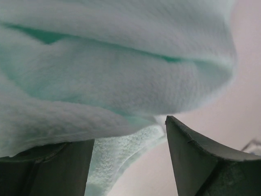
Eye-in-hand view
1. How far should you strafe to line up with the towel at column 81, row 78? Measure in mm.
34 millimetres left
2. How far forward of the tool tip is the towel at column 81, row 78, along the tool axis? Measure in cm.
Roughly 0.8 centimetres
